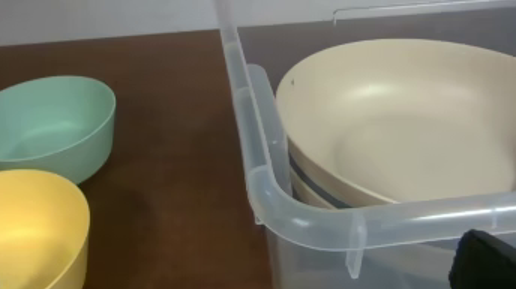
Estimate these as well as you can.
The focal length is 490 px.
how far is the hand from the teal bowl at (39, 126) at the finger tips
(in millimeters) 369
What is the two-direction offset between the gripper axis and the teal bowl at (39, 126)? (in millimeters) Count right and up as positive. (-164, -146)
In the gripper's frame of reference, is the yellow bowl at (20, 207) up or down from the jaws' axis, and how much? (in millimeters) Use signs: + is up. -138
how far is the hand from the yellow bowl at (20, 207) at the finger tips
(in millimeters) 263
